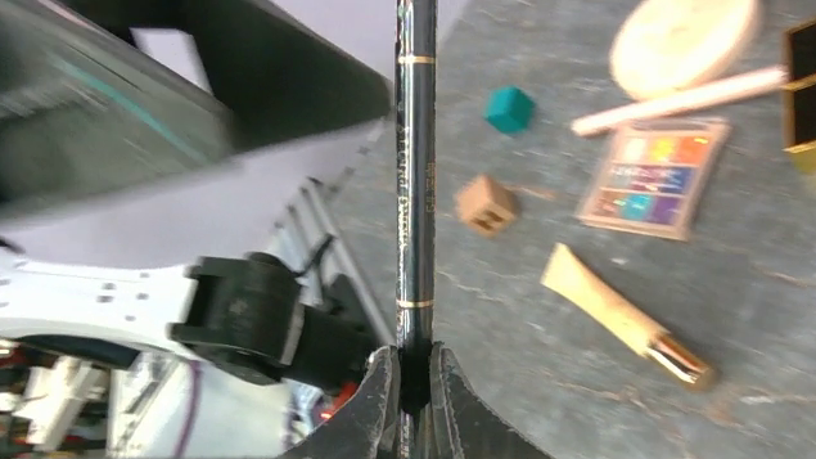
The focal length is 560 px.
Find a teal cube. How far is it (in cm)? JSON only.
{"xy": [512, 106], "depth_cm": 42.7}
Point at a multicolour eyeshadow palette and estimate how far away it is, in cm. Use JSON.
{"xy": [640, 199], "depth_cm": 33.0}
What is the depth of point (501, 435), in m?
0.09
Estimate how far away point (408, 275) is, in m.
0.14
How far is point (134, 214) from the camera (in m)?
0.67
